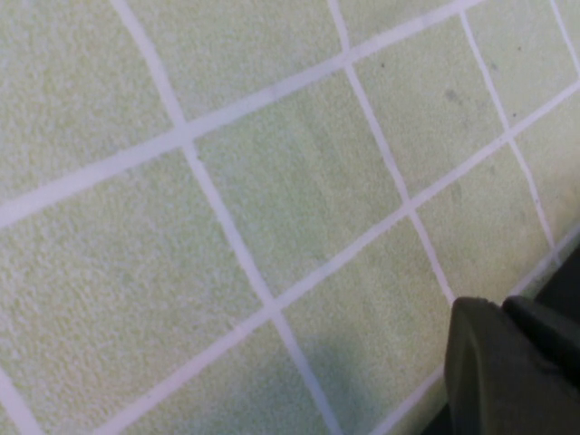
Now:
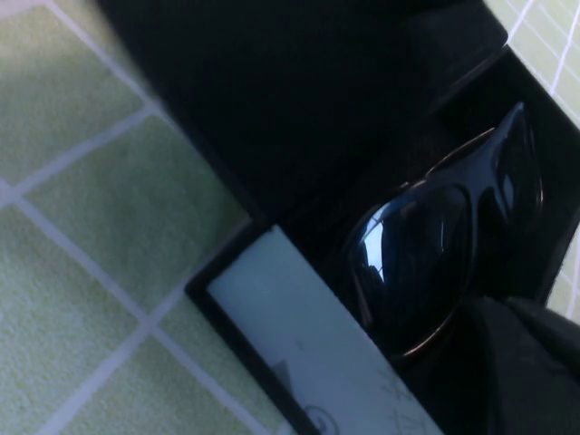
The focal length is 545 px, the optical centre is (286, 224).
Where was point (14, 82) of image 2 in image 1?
[299, 170]
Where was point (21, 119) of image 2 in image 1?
[295, 217]
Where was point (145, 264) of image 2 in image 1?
[362, 396]
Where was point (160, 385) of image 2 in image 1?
out of view
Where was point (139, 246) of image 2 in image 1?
[361, 375]
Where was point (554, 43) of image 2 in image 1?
out of view
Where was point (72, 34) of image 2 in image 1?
[360, 110]
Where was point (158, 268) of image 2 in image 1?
[371, 402]
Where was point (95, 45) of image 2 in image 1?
[377, 125]
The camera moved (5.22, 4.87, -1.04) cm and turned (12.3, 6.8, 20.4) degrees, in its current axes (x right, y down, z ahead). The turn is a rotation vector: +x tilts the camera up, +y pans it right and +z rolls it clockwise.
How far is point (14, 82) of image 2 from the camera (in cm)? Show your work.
Same point in image 1: (299, 170)
Lens distortion: small
Corrected for the turn = (299, 170) rotated by (-12.3, -6.8, -20.4) degrees = (236, 296)
Shift in x = 236 - 14 = 222 px
Pixels from centre = 236 - 286 = -50 px
Depth = (focal length · move right - pixels from centre · move ahead) / shift = (545 · 5.22 - (-50) · (-1.04)) / 222 = (2844.9 - 52) / 222 = 2792.9 / 222 = 12.6 cm
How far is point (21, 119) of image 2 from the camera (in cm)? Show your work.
Same point in image 1: (295, 217)
Lens distortion: small
Corrected for the turn = (295, 217) rotated by (-12.3, -6.8, -20.4) degrees = (249, 342)
Shift in x = 249 - 21 = 228 px
Pixels from centre = 249 - 286 = -37 px
Depth = (focal length · move right - pixels from centre · move ahead) / shift = (545 · 5.22 - (-37) · (-1.04)) / 228 = (2844.9 - 38.48) / 228 = 2806.42 / 228 = 12.3 cm
